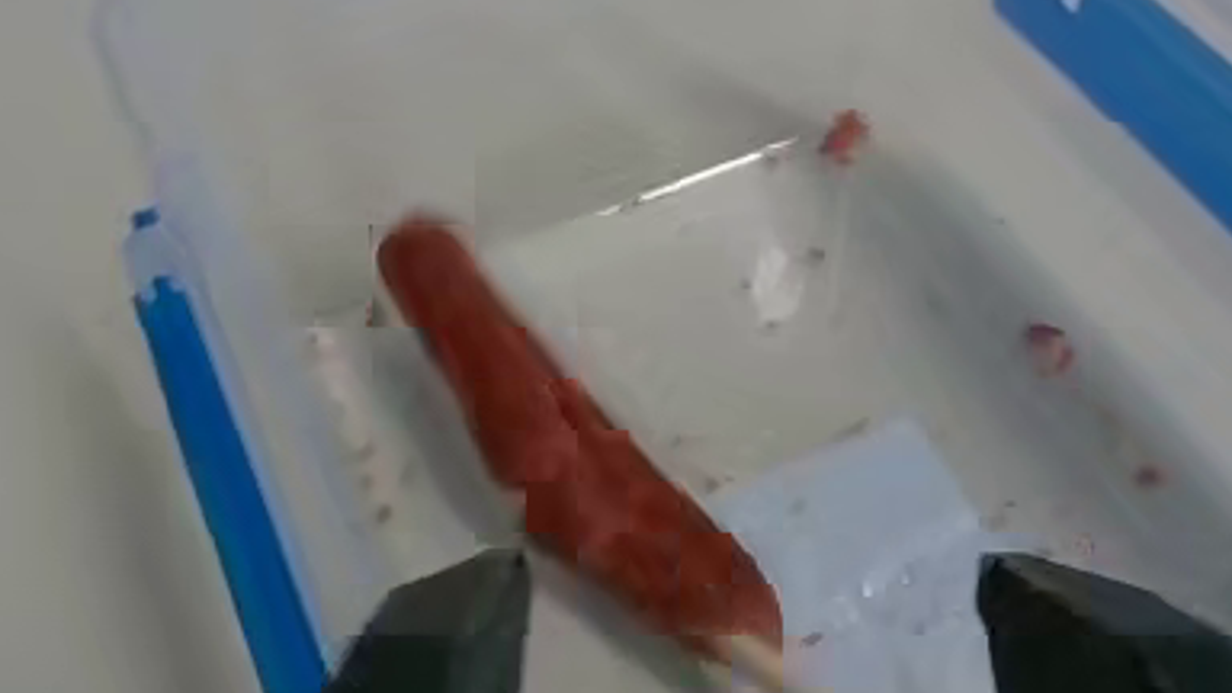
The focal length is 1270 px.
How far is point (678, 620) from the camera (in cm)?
18.4
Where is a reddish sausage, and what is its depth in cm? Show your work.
Location: (569, 447)
Opposite edges: (517, 499), (608, 417)
Size in pixels = sqrt((608 - 517)^2 + (499 - 417)^2) = 122 px
Real size: about 1.9 cm
Distance = focal length * real size / size in pixels = 1270 * 1.9 / 122 = 19.8 cm
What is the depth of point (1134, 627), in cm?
7.8
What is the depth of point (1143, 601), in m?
0.09
